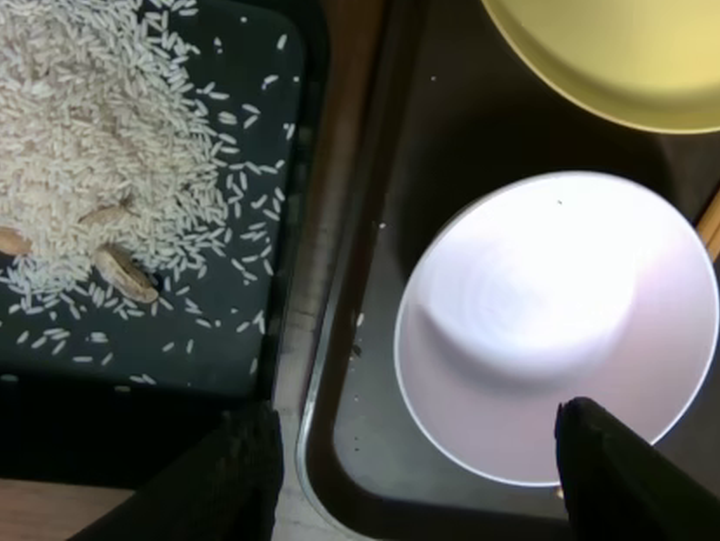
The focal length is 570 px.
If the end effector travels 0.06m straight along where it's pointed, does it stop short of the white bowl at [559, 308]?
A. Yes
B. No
A.
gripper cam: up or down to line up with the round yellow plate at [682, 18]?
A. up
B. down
A.
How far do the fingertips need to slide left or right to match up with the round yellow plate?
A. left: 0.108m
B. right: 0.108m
B.
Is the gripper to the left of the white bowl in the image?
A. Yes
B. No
A.
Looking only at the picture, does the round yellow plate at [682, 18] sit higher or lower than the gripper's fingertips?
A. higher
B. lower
A.
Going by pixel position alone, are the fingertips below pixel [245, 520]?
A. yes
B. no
B.
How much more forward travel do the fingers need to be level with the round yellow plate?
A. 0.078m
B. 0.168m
B.
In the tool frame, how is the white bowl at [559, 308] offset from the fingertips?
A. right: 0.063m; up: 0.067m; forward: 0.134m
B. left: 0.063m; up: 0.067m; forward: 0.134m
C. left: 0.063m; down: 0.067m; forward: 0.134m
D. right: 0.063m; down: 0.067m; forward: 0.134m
D.
